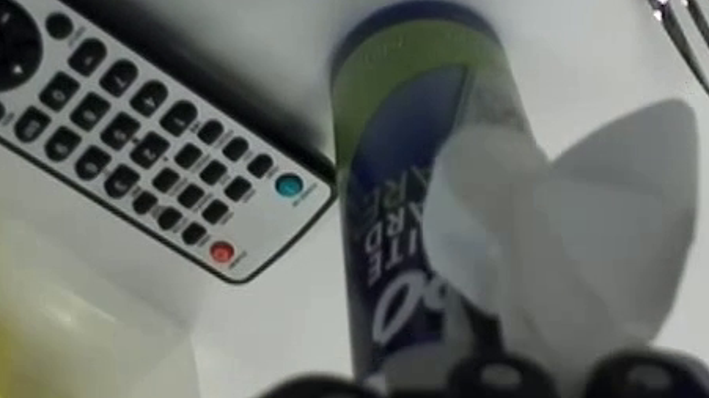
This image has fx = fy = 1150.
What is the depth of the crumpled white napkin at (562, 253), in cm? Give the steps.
Actual span: about 3.6 cm
Edges: (424, 251), (688, 255)
Apparent span = sqrt((688 - 424)^2 + (255 - 251)^2) = 264 px
Depth = focal length * actual span / apparent span = 1150 * 3.6 / 264 = 15.7 cm
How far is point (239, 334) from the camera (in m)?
0.380
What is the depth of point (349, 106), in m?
0.292
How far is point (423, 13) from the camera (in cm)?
30.8
